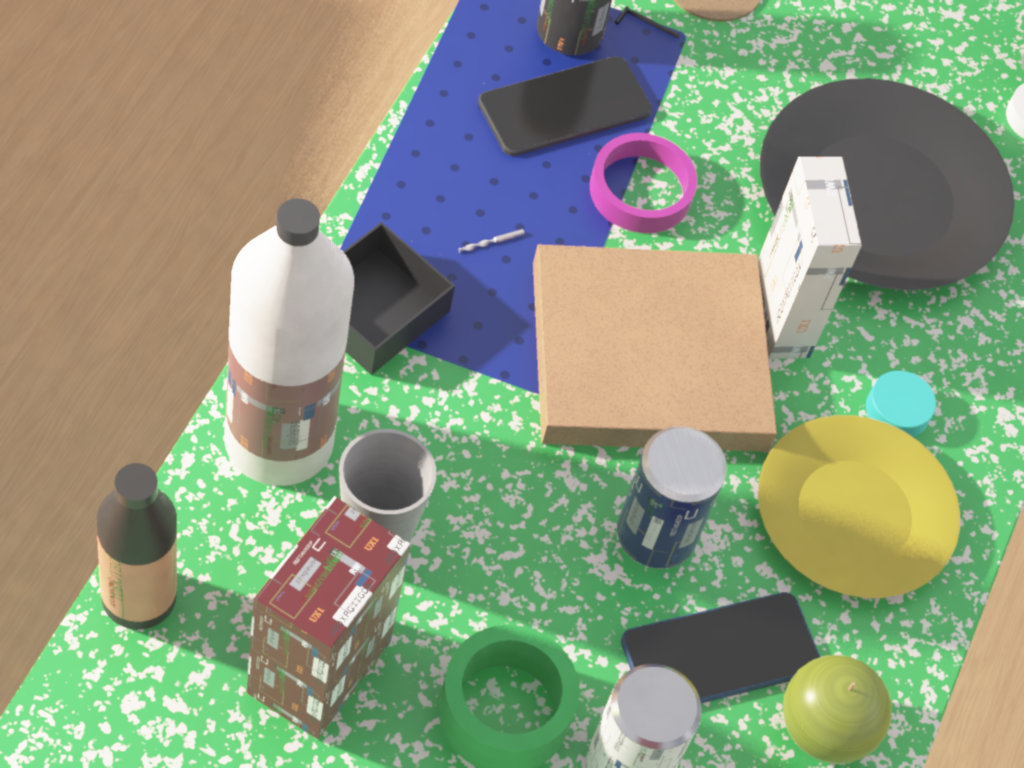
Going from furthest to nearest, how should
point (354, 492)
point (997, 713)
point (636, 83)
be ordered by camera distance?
point (997, 713), point (636, 83), point (354, 492)

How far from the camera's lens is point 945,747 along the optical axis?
2642 mm

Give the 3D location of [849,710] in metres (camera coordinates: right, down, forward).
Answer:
(0.252, 0.244, 1.692)

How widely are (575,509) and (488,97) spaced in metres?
0.415

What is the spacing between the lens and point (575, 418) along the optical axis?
1843mm

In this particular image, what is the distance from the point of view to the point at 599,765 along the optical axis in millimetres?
1679

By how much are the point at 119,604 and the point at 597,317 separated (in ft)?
1.544

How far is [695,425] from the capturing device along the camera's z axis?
1.854 m

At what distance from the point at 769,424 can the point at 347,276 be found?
419 mm

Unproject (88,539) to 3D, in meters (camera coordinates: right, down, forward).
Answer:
(-0.493, 0.181, 2.637)

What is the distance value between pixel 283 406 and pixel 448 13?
1.511m

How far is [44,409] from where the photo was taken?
8.917ft

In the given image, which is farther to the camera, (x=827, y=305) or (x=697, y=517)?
(x=827, y=305)

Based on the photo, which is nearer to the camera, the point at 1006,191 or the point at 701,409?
the point at 701,409

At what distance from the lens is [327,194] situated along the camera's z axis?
115.54 inches

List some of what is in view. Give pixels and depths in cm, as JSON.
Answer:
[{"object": "hex key", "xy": [646, 20], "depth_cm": 210.9}, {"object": "plate", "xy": [900, 178], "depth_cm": 205.1}]

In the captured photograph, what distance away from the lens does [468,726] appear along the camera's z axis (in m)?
1.674

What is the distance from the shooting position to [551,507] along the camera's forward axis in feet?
6.014
